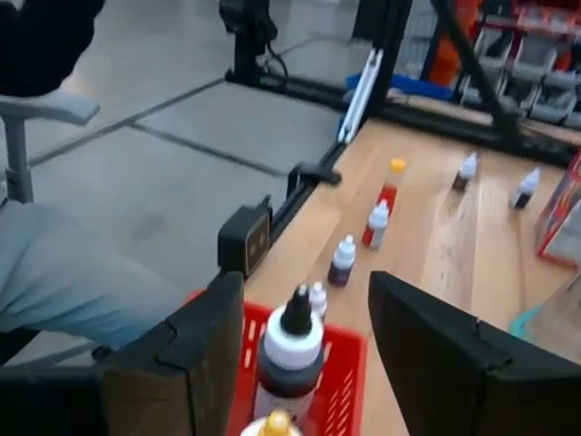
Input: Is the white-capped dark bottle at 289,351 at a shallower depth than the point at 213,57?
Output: Yes.
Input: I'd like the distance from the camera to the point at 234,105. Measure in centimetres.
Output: Its depth is about 285.2 centimetres.
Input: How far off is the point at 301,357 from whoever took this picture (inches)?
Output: Looks like 7.2 inches.
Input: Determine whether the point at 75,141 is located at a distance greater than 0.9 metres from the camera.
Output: Yes.
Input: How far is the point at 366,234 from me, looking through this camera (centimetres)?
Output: Approximately 39.8 centimetres.
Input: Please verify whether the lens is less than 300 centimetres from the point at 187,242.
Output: Yes.
